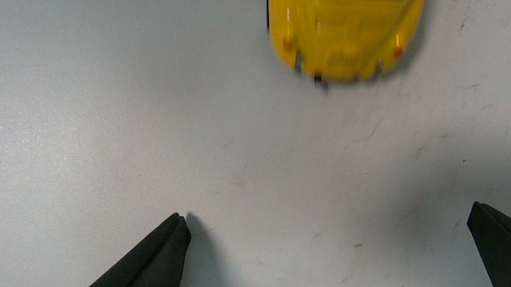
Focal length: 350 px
From the hand camera, give the toy's vertical offset from the gripper centerline. Reply in plain English.
I'd say 57 mm up.
Along the gripper's axis, how far is the toy ahead of the jaws? Reply in plain English.
The toy: 15 mm.
Sideways adjustment for the toy? Reply in plain English.
About 7 mm to the right, I think.
